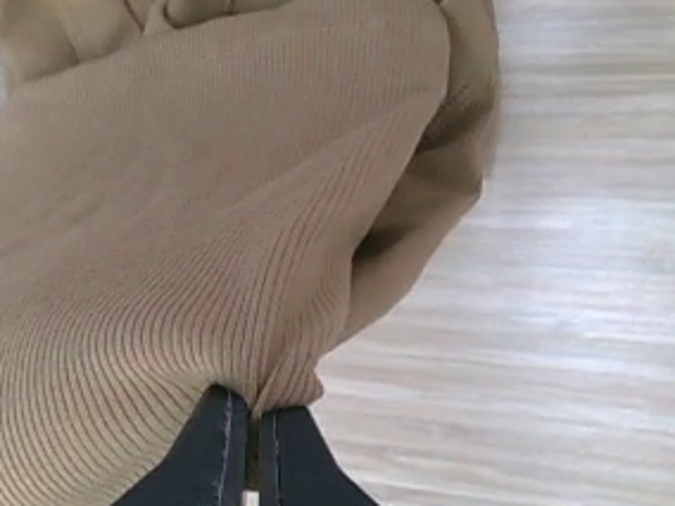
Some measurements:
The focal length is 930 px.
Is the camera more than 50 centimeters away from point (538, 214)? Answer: no
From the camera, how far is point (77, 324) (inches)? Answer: Looks like 6.3 inches.
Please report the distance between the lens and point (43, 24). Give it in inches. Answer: Roughly 12.0 inches.
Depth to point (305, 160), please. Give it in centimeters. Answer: 21.9 centimeters or so.
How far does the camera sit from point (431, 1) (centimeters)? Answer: Estimated at 26.2 centimeters.
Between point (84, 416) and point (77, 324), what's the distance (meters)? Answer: Straight line: 0.017 meters.
